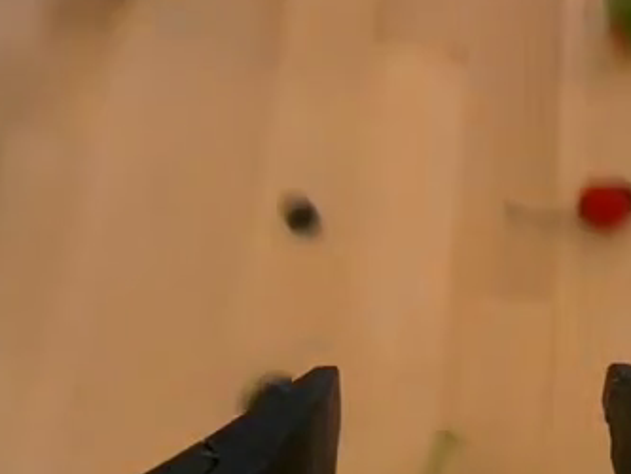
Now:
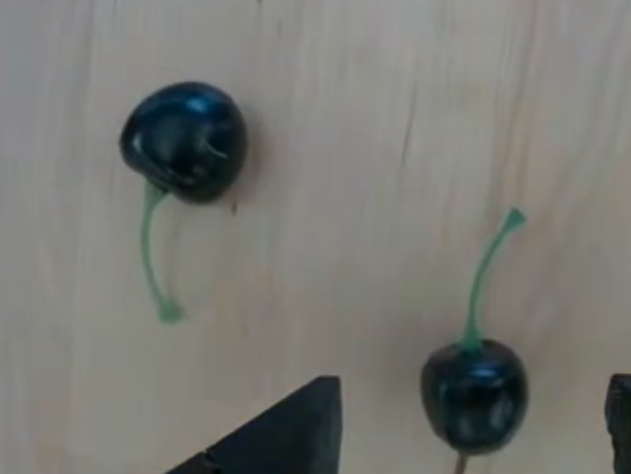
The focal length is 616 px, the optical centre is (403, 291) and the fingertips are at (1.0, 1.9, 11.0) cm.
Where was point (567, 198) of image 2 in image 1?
[478, 422]
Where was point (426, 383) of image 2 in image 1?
out of view
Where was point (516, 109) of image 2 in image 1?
[448, 377]
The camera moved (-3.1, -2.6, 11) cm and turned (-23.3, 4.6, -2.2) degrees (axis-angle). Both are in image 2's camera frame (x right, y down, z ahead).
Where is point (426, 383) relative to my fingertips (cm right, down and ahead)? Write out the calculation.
In image 1: out of view, so can't triangulate
Depth ≈ 13.3 cm
Right of the camera = (x - centre x) * depth / focal length = (426 - 403) * 13.3 / 616 = 0.5 cm
Down from the camera = (y - centre y) * depth / focal length = (383 - 291) * 13.3 / 616 = 2.0 cm
Offset = (right, down, depth) - fingertips = (0.5, 2.0, 13.3) - (1.0, 1.9, 11.0) = (-0.5, 0.1, 2.3) cm
Between the fingers? no
